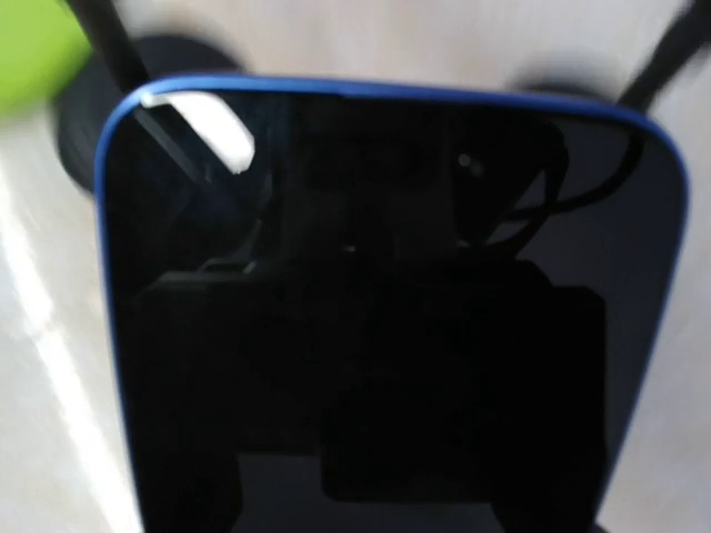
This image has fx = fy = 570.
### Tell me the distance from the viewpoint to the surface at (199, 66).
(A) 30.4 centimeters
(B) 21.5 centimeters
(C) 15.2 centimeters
(A)

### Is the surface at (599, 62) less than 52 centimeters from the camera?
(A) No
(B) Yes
(B)

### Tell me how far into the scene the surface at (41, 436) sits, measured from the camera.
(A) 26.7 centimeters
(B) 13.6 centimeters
(A)

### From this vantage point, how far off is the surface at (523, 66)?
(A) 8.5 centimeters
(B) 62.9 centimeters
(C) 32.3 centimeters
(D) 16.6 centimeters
(C)

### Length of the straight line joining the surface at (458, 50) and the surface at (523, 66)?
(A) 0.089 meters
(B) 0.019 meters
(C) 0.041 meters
(C)

